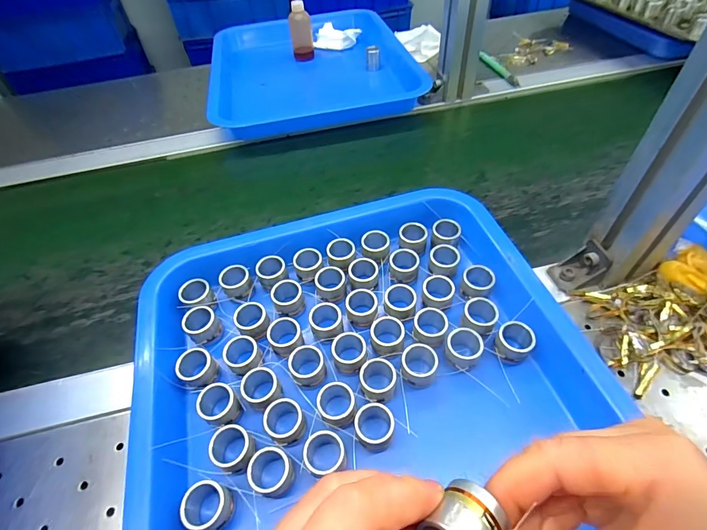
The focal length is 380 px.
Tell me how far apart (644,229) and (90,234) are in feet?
1.65

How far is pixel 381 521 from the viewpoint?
114 mm

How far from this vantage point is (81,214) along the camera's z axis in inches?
16.52

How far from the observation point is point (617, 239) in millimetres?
293

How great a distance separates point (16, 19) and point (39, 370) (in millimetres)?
1689

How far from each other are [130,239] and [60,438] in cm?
20.1

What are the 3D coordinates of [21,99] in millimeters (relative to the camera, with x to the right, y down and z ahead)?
(-1282, -640, 1479)

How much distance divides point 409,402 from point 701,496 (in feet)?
0.56

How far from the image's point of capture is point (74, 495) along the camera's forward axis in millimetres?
245

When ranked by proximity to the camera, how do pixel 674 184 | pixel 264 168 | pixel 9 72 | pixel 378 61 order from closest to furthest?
pixel 674 184 → pixel 264 168 → pixel 378 61 → pixel 9 72

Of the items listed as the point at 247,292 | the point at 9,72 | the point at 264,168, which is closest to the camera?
the point at 247,292

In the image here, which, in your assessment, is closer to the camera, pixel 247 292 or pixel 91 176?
pixel 247 292

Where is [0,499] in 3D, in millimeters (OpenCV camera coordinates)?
(-229, 152, 245)

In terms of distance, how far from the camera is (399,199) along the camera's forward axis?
0.35m

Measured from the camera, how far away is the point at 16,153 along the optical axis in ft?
5.18

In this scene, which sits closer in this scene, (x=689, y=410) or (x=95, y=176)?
(x=689, y=410)

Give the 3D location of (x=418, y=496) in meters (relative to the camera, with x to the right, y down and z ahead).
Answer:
(0.022, 0.079, 0.128)

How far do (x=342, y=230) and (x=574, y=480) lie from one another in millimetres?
256

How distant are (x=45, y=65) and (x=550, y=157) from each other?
1816 millimetres

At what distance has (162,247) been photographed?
39.1cm

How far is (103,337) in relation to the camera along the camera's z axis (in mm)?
325

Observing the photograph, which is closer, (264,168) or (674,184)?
(674,184)

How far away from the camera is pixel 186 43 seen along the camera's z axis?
142.5cm
